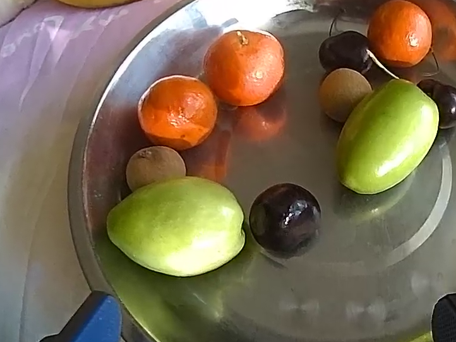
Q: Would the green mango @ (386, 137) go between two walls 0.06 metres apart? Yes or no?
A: Yes
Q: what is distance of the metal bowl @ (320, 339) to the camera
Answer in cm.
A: It's about 14.5 centimetres away.
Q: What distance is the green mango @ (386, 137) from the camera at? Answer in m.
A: 0.148 metres, roughly.
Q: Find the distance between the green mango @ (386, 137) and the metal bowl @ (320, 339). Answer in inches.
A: I'd say 3.3 inches.
